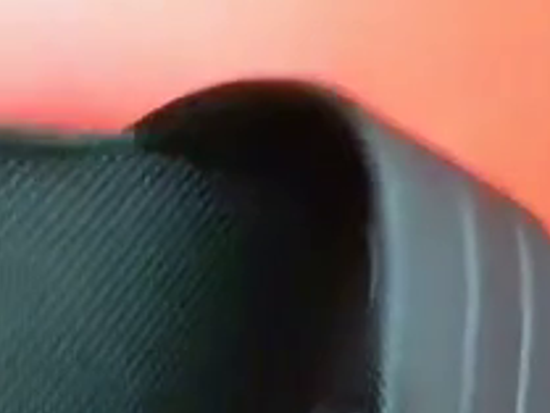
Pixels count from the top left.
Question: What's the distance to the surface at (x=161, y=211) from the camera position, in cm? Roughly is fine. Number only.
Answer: 13

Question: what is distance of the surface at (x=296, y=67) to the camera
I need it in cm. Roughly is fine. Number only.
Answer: 18

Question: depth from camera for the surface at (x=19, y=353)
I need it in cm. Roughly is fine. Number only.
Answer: 12

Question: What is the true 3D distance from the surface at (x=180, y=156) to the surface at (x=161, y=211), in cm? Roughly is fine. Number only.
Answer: 1

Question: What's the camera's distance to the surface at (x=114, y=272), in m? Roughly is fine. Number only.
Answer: 0.13

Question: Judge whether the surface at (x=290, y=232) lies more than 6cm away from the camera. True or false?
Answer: True

